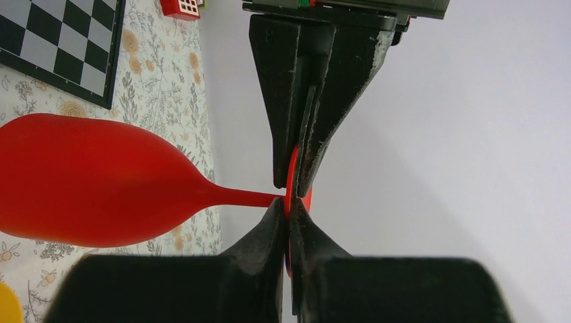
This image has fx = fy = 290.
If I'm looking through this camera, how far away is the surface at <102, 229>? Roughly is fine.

Close to 15 cm.

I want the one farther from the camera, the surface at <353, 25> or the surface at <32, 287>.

I'd go with the surface at <32, 287>.

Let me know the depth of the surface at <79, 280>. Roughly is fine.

I'd estimate 3 cm.

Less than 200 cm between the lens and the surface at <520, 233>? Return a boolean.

true

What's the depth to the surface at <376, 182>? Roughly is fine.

Depth: 69 cm.

